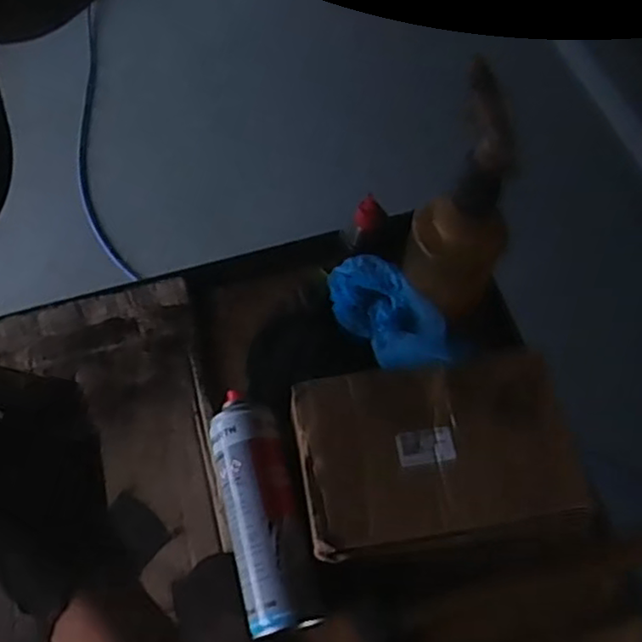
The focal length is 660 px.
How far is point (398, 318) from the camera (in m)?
0.63
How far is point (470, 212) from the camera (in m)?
0.53
